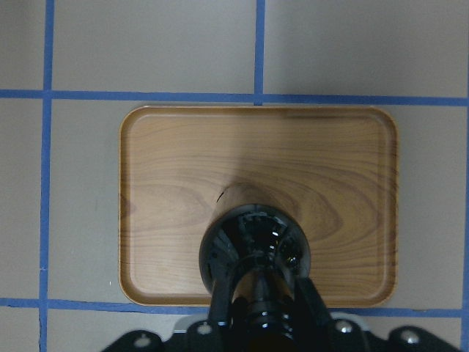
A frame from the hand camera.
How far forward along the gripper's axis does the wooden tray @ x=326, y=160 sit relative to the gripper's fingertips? 22.9 centimetres.
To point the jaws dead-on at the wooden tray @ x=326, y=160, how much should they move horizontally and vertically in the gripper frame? Right 8.9 centimetres, up 5.2 centimetres.
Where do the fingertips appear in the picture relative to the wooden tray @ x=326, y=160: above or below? Below.
